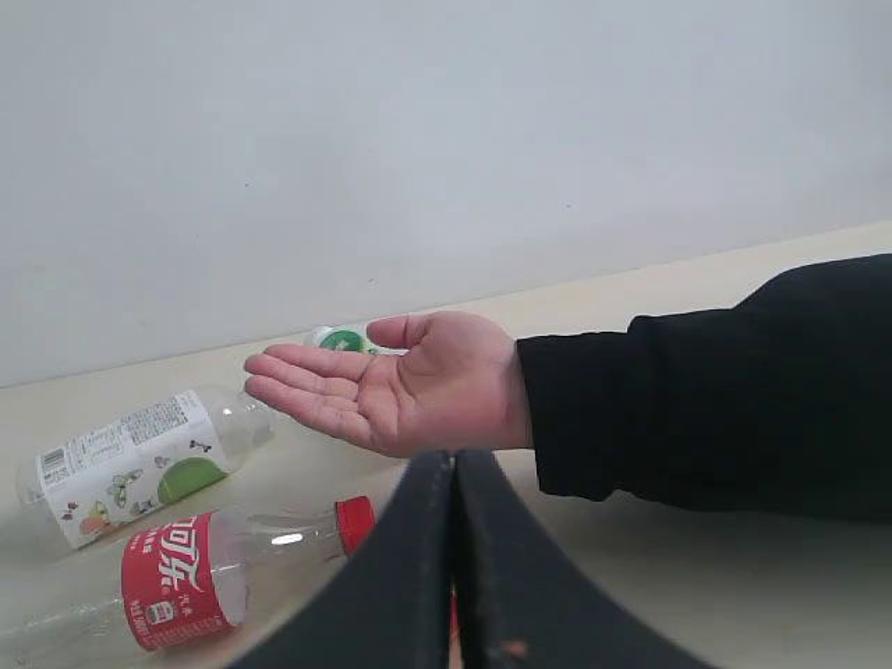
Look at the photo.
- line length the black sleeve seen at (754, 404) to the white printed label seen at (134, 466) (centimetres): 38.0
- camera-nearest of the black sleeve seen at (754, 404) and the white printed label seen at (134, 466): black sleeve
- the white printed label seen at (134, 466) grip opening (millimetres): 66
